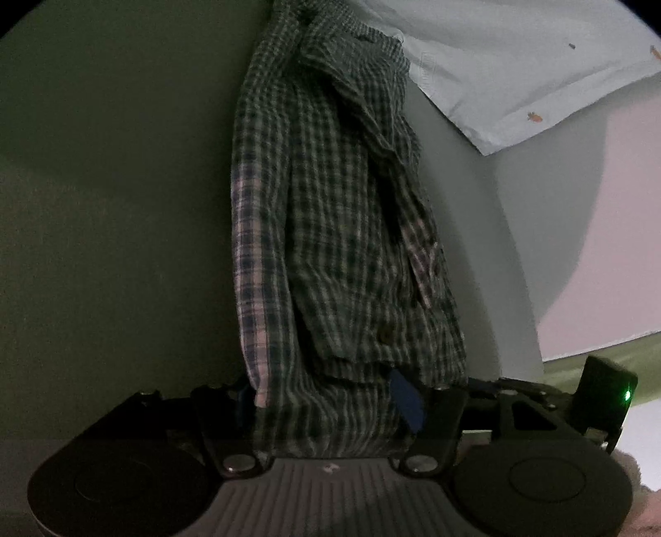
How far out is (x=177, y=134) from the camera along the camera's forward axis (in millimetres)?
161

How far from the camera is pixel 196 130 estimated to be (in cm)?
17.2

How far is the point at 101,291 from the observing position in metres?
0.12

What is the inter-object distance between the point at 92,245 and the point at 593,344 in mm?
1025

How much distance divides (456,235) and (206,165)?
0.37 metres

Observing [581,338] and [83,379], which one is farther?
[581,338]

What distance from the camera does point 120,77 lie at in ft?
0.44

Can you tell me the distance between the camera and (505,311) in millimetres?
535

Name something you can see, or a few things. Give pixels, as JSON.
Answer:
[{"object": "dark checked shirt", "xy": [331, 207]}, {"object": "green light", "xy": [627, 396]}]

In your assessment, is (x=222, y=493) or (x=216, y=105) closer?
(x=222, y=493)

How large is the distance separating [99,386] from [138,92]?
7.18 inches

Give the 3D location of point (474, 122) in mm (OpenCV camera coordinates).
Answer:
(375, -445, 650)

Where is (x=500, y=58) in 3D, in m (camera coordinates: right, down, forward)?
(0.382, -0.530, 0.458)

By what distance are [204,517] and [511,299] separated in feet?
2.26

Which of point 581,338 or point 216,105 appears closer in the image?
point 216,105

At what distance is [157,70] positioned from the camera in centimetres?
15.6

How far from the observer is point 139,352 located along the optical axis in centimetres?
12.3

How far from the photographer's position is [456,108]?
61.9 centimetres
